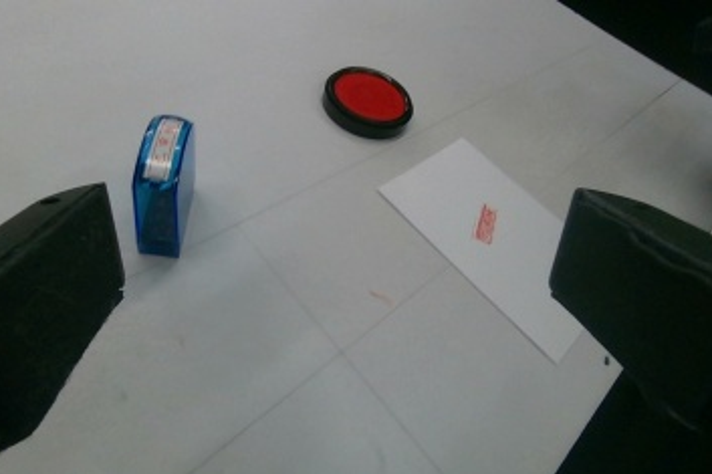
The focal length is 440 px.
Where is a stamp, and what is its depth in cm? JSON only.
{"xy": [162, 186], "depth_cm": 19.0}
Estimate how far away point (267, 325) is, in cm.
21.9
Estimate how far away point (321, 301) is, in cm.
23.4
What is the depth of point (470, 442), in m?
0.209
